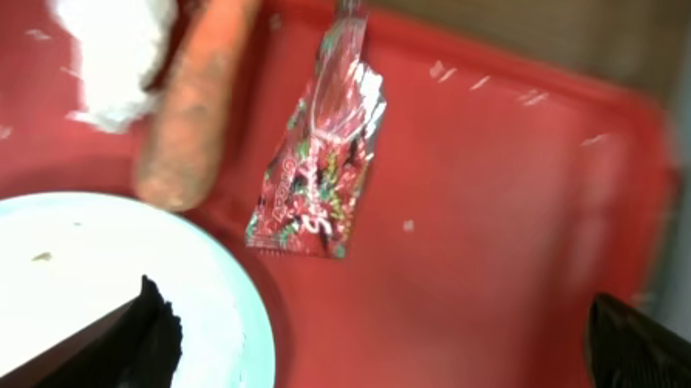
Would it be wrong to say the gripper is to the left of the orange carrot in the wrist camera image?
yes
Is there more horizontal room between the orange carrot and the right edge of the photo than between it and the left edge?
yes
